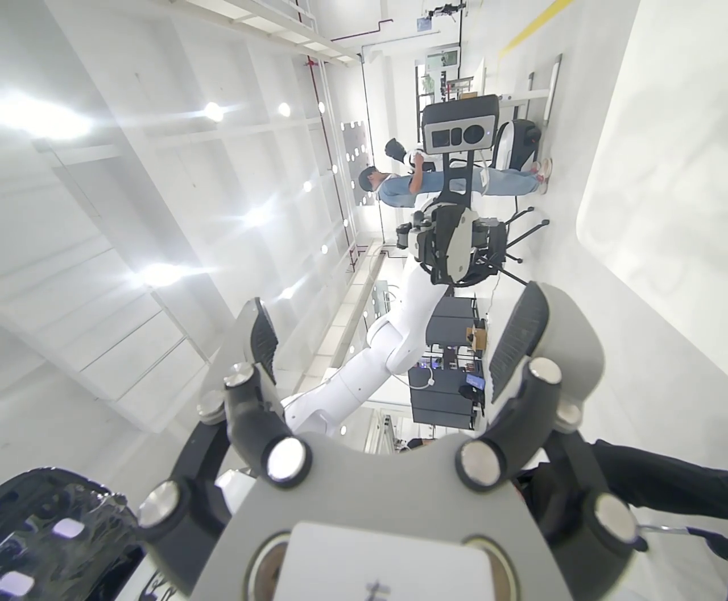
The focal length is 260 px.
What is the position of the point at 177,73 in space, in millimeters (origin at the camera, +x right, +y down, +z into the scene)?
(-2692, -2672, 3274)

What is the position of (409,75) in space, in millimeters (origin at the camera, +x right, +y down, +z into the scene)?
(529, -4651, 5740)

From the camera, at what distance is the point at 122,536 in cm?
38.4

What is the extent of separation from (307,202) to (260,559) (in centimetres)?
619.2

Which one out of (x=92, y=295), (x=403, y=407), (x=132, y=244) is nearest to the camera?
(x=92, y=295)

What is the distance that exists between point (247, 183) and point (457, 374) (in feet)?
16.026

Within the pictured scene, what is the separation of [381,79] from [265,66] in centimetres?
258.0

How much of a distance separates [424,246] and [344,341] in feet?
20.235

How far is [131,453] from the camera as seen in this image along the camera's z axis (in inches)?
125.82

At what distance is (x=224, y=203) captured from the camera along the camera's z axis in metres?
3.931

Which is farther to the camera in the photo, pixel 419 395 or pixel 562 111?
pixel 419 395

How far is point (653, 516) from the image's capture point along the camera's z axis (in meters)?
1.024

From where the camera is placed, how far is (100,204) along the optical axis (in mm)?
2770

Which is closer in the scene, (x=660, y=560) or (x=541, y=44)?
(x=660, y=560)

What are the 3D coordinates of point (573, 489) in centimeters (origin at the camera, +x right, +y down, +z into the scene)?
(4.5, 5.0, 6.2)

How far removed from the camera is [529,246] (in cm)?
269.4

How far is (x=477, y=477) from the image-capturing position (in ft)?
0.171

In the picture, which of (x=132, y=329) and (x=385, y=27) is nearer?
(x=132, y=329)

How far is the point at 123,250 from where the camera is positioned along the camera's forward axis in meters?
2.951

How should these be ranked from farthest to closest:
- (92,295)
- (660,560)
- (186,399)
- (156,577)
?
(186,399) → (92,295) → (660,560) → (156,577)

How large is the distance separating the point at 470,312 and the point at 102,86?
545.3 centimetres

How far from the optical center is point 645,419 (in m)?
1.191

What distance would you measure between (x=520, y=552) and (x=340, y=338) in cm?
622.7
